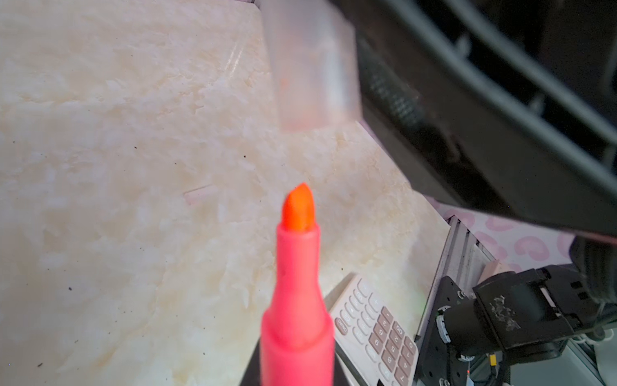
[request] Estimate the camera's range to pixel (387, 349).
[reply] Roughly 0.33 m.
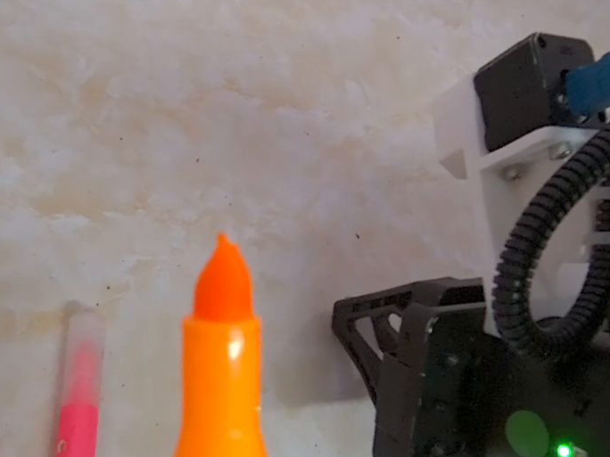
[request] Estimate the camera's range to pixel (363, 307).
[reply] Roughly 0.28 m.
